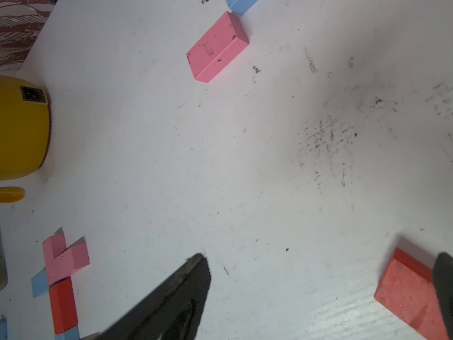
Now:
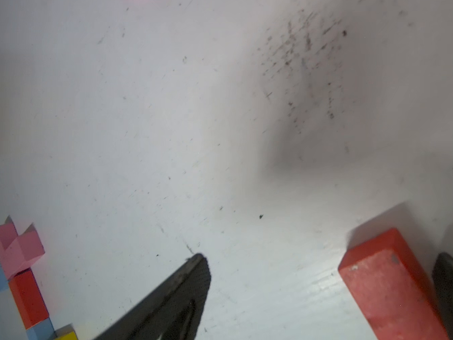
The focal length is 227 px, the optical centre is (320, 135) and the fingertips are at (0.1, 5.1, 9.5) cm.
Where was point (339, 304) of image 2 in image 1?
[339, 322]
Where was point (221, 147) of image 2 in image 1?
[262, 194]
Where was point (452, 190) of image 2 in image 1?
[419, 244]
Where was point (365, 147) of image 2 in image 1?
[364, 208]
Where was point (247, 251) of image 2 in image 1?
[273, 275]
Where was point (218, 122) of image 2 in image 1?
[263, 177]
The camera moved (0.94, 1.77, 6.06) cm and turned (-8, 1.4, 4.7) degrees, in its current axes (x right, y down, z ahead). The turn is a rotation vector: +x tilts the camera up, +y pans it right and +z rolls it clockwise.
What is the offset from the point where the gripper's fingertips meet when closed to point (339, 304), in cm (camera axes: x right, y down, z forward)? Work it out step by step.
In image 1: (339, 322)
Lens distortion: small, but non-square pixels can throw off triangulation
Estimated depth ≈ 12.1 cm
Right of the camera ≈ 1.0 cm
Down from the camera ≈ 8.4 cm
Offset = (right, down, depth) - fingertips = (1.0, 8.4, 12.1) - (0.1, 5.1, 9.5) = (0.9, 3.3, 2.6) cm
If I closed now, would that point be between the fingertips? no
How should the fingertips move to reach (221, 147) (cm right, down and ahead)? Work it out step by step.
In image 1: (262, 194)
Lens distortion: small
Corrected for the turn = (262, 194) rotated by (8, -1.4, -4.7) degrees = (261, 166)
Parallax in x = 261 - 221 = 40 px
Pixels from centre = 261 - 320 = -59 px
Depth = (focal length × move right - pixels from centre × move ahead) / parallax = (227 × 0.94 - (-59) × 6.06) / 40 = (213.38 - (-357.54)) / 40 = 570.92 / 40 = 14.3 cm
Right of the camera = (x - centre x) × depth / focal length = (221 - 320) × 14.3 / 227 = -6.2 cm
Down from the camera = (y - centre y) × depth / focal length = (147 - 135) × 14.3 / 227 = 0.8 cm
Offset = (right, down, depth) - fingertips = (-6.2, 0.8, 14.3) - (0.1, 5.1, 9.5) = (-6.3, -4.3, 4.8) cm
If I closed now, would that point be between the fingertips? no
